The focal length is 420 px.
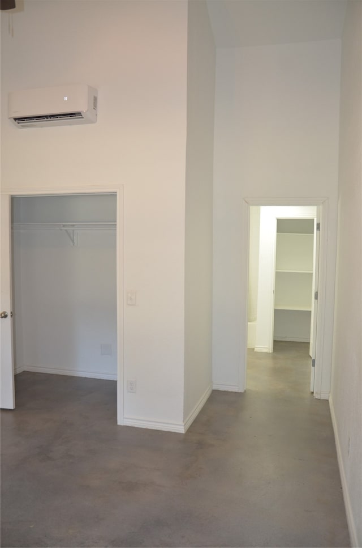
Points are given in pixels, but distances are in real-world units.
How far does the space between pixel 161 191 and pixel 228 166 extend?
1358 millimetres

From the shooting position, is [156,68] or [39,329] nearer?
[156,68]

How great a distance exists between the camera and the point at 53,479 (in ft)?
9.23

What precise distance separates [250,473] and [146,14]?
361 centimetres

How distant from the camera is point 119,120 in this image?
11.6ft

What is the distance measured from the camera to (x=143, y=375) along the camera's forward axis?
360 centimetres

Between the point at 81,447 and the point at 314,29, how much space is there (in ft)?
14.1

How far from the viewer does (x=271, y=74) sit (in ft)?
14.4

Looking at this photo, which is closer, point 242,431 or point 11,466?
point 11,466

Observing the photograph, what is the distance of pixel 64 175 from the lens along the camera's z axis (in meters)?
3.70

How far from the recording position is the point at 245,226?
14.8 feet

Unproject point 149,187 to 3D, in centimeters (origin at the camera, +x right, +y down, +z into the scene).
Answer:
(-26, -71, 349)

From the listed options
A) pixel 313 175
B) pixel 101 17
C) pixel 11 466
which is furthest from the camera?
pixel 313 175

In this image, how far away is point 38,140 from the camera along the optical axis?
12.3ft

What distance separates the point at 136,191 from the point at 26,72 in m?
1.50

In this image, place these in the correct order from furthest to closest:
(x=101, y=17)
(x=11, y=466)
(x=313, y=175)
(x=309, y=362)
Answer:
(x=309, y=362)
(x=313, y=175)
(x=101, y=17)
(x=11, y=466)

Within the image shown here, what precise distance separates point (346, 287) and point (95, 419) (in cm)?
242

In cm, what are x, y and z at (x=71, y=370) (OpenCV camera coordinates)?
(-130, 115, 504)

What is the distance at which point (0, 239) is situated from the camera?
389 cm

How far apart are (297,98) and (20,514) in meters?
4.28

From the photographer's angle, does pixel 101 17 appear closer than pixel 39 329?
Yes

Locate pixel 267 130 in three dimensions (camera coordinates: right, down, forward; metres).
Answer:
(0.91, -1.50, 4.43)

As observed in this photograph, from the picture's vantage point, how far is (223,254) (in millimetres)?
4586
